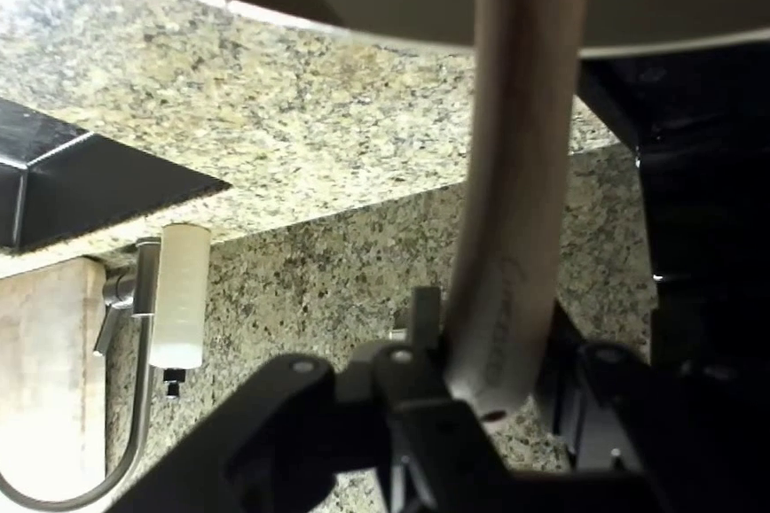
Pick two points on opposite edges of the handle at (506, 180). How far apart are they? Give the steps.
Real span ≈ 2.1 cm
Endpoints: (467, 177), (566, 185)
Apparent span = √((566 − 467)² + (185 − 177)²) = 99 px
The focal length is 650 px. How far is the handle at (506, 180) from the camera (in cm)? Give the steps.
Depth = focal length × real span ÷ apparent span = 650 × 2.1 ÷ 99 = 13.8 cm
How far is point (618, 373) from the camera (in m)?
0.124
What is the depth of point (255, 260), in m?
0.853
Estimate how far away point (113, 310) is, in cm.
96.5
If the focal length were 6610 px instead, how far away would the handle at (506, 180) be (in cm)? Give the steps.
Depth = focal length × real span ÷ apparent span = 6610 × 2.1 ÷ 99 = 140.2 cm
